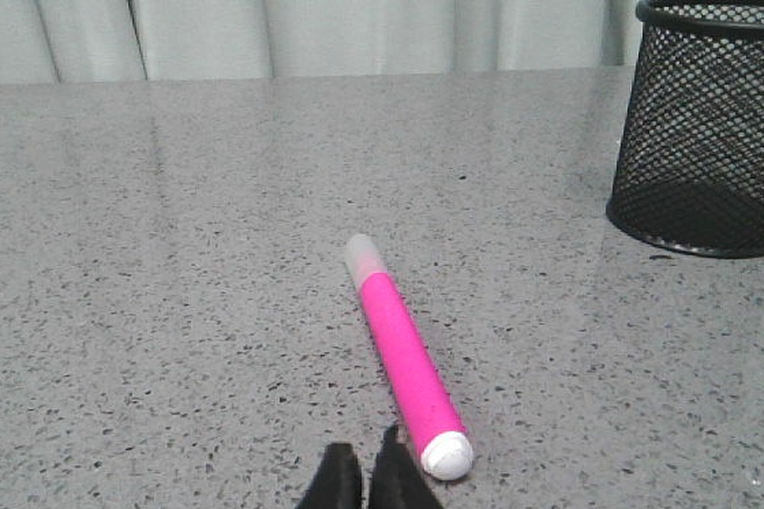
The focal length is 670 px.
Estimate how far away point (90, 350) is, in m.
0.247
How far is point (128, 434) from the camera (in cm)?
20.9
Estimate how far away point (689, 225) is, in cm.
29.8
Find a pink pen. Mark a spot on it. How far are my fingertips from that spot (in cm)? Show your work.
Where the fingertips would meet: at (364, 491), depth ≈ 11.6 cm
Pink pen: at (405, 358), depth ≈ 21.4 cm
Ahead = object depth - fingertip depth = 21.4 - 11.6 = 9.8 cm
Right of the fingertips ≈ 1.3 cm
Down from the fingertips ≈ -1.5 cm
Total distance = sqrt(ahead^2 + right^2 + down^2) = sqrt(9.8^2 + 1.3^2 + (-1.5)^2) = 10.0 cm
